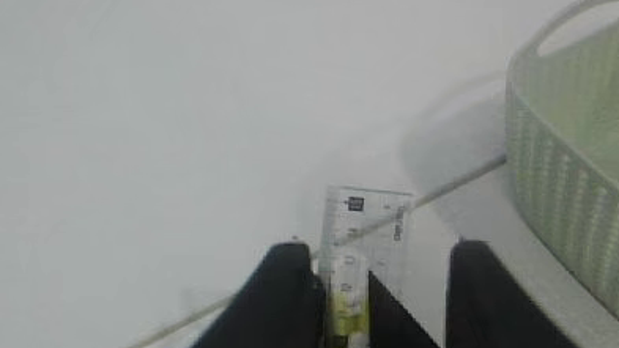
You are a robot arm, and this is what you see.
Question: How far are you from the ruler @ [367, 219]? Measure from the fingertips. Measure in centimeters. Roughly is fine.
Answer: 14 cm

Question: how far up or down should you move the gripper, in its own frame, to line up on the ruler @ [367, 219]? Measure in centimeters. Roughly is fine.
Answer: 6 cm down

